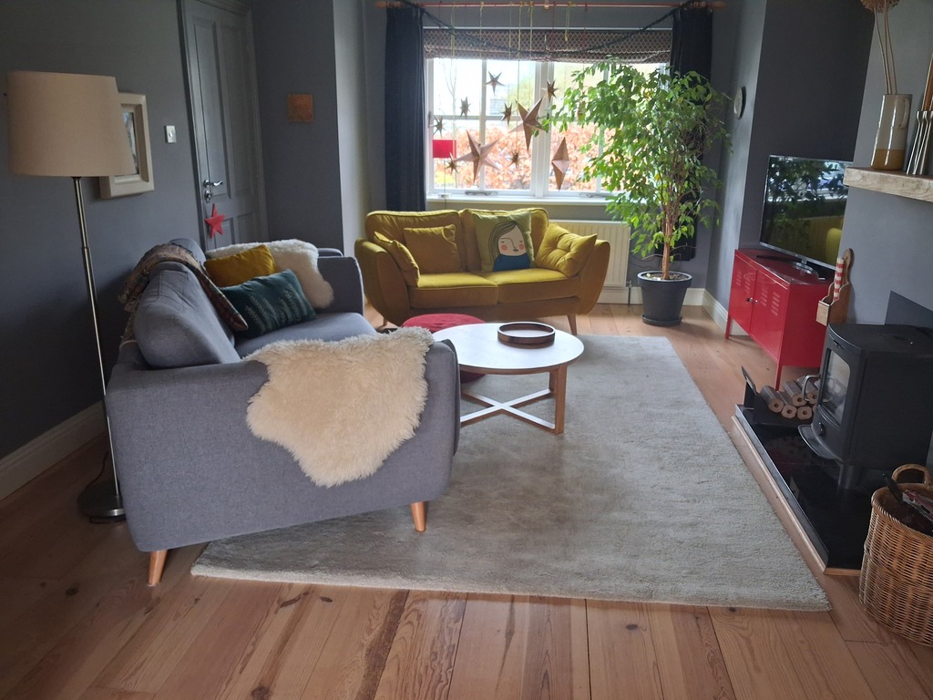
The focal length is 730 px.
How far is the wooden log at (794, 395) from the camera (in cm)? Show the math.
Opposite edges: (785, 381), (799, 406)
True size ~ 14.0 cm
Size in the image = sqrt((799 - 785)**2 + (406 - 381)**2) = 29 px
Distance = focal length * true size / size in the image = 730 * 14.0 / 29 = 352.4 cm
